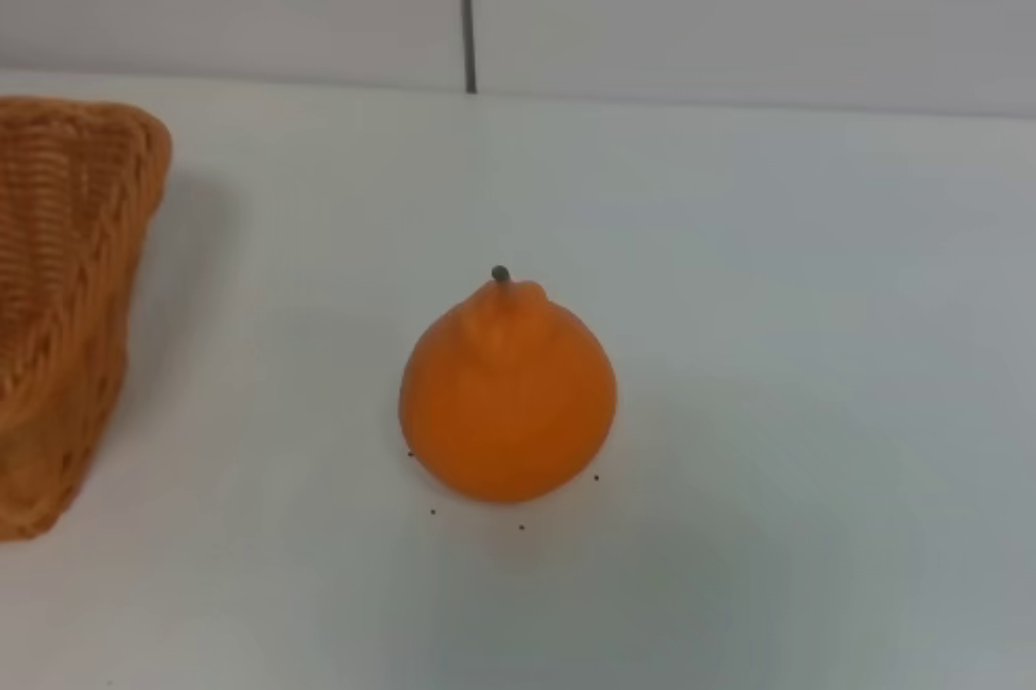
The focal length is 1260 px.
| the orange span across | 8 cm. |
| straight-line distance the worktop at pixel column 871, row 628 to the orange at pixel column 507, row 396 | 15 cm. |
